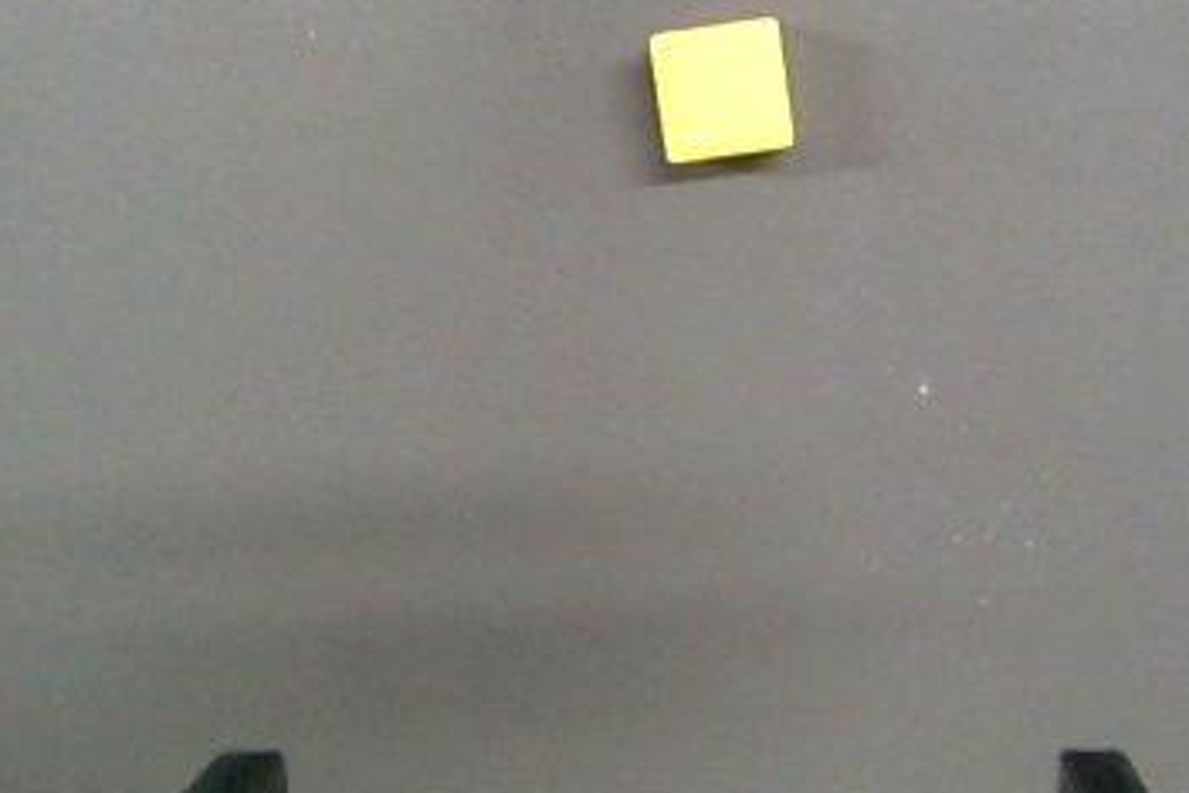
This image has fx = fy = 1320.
- camera range to the yellow block: 526 mm
- gripper opening for the yellow block: 52 mm
